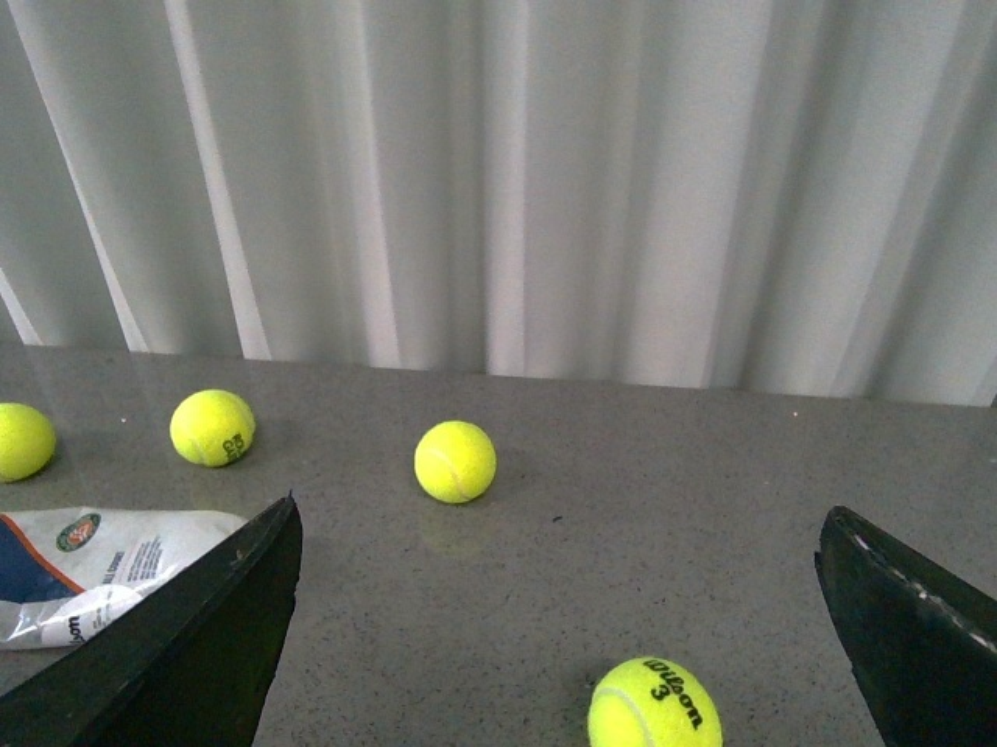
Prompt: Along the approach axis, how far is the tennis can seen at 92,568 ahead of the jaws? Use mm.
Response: 199mm

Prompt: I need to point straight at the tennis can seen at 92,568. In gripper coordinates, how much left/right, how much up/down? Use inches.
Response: left 10.4in, then down 8.9in

